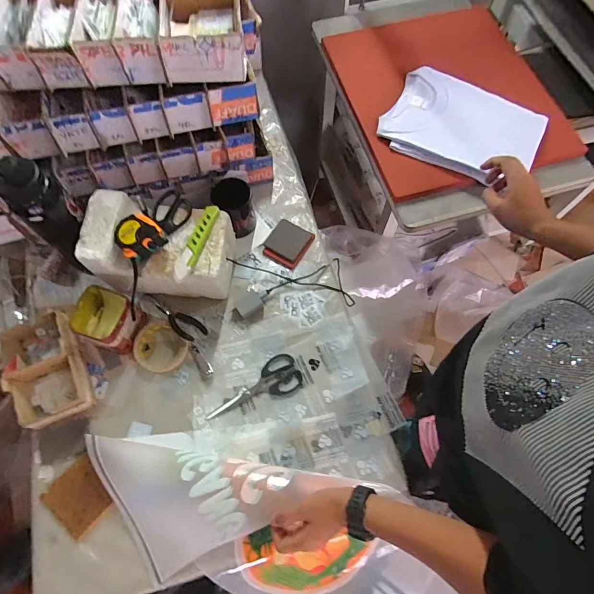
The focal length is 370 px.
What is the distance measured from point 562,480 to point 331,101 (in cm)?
125.8

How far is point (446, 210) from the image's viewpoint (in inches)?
26.91

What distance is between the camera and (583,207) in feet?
5.042

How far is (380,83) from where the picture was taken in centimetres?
91.5

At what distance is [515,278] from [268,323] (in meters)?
1.307

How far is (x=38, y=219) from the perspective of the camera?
0.574 meters

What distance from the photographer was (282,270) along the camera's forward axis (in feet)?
2.511

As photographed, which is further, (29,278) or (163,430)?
(29,278)

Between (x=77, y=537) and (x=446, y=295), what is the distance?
1371mm

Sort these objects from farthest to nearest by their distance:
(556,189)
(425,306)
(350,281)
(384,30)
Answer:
(425,306), (350,281), (384,30), (556,189)

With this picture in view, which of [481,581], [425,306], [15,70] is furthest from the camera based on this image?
[425,306]

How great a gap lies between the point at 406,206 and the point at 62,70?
2.000 ft

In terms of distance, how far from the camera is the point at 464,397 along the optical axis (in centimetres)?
44.0

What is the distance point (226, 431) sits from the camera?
2.128ft

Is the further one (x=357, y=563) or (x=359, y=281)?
(x=359, y=281)

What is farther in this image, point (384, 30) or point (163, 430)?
point (384, 30)

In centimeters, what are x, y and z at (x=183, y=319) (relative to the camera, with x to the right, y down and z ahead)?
(-22.0, 4.3, 71.7)

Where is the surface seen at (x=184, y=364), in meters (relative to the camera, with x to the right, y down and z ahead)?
(-0.209, 0.126, 0.695)

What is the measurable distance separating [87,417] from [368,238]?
0.817 metres

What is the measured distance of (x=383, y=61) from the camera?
88.2 centimetres

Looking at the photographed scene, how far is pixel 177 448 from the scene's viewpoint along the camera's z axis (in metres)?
0.633

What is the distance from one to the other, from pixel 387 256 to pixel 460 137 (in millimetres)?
408

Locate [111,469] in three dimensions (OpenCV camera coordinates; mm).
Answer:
(-293, 274, 588)
